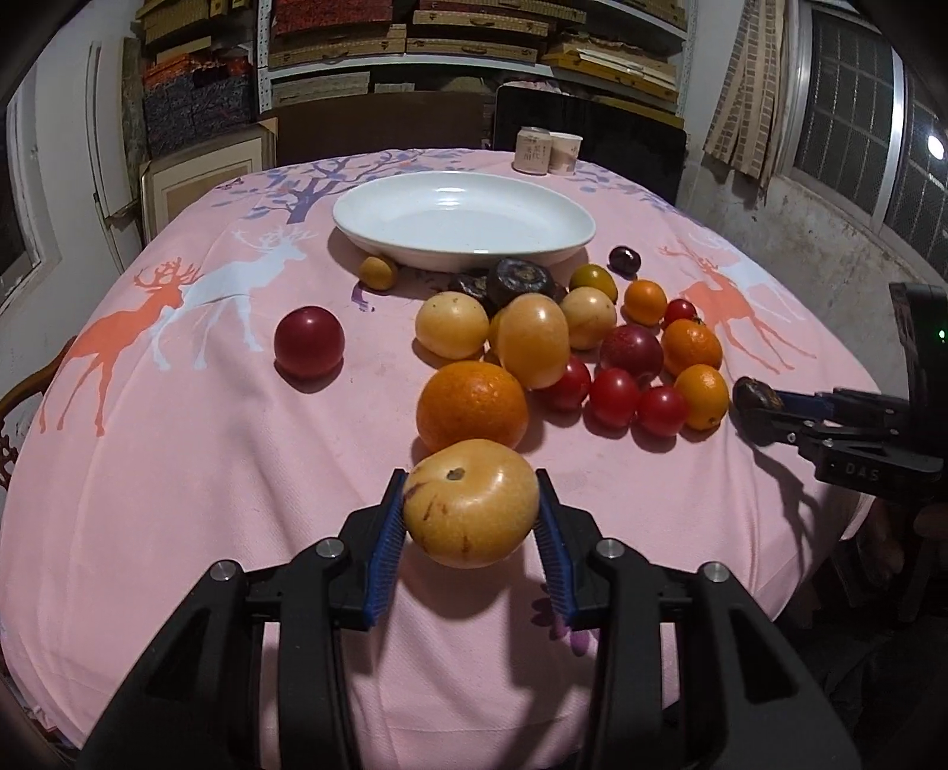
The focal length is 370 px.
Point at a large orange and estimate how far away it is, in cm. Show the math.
Pixel: (473, 406)
Opposite edges: (416, 408), (527, 402)
Size in pixels = √((527 - 416)² + (408 - 402)²) = 111 px
Physical size ≈ 4.6 cm
Depth = focal length · physical size / size in pixels = 370 · 4.6 / 111 = 15.3 cm
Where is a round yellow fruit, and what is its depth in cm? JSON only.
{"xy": [471, 510], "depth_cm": 9.1}
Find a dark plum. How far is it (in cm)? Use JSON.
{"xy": [625, 260], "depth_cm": 30.9}
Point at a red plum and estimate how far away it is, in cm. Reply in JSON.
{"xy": [308, 343], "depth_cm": 17.8}
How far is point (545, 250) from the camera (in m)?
0.25
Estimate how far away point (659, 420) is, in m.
0.17
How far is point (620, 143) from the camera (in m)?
1.26
